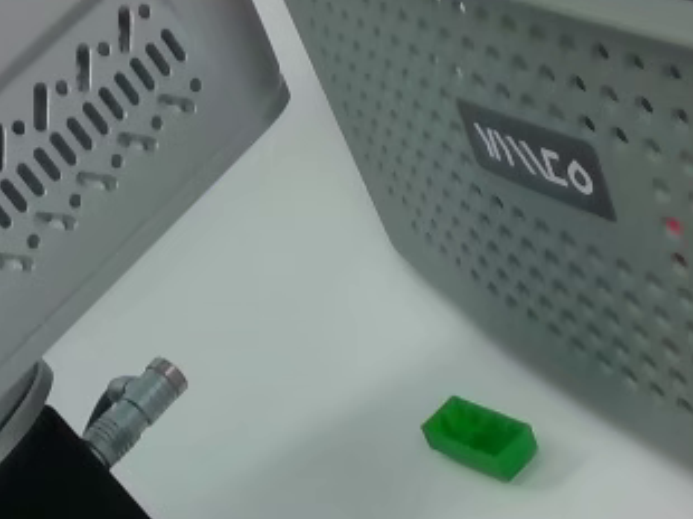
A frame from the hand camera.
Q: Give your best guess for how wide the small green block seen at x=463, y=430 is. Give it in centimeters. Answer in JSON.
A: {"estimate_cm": 1.8}
